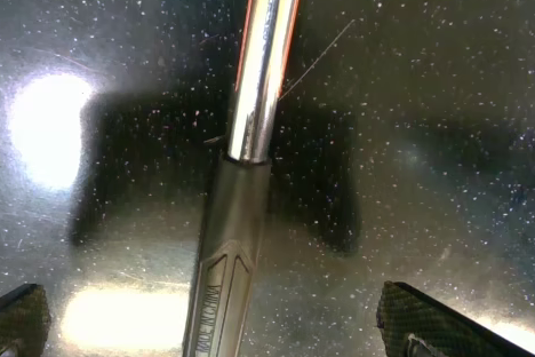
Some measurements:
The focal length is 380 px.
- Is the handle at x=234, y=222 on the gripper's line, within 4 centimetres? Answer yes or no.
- yes
